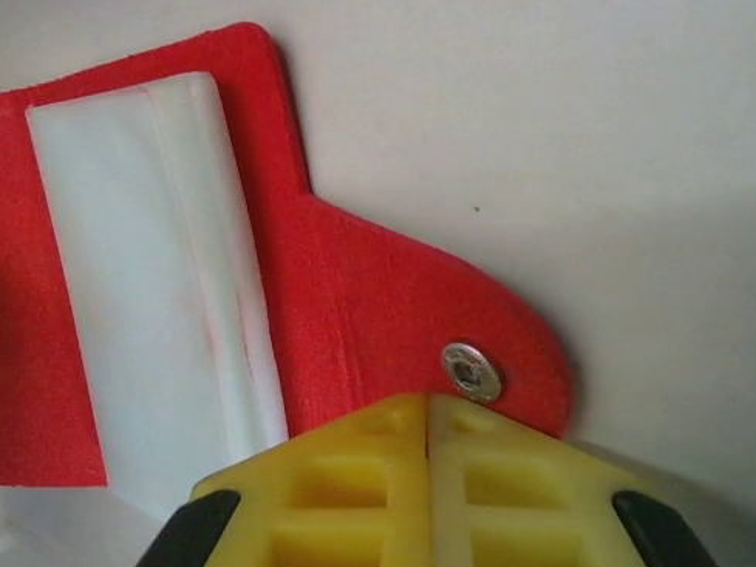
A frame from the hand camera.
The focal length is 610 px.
Q1. I'm curious how wide the silver stud at x=470, y=373 is.
A1. 0.4 inches.

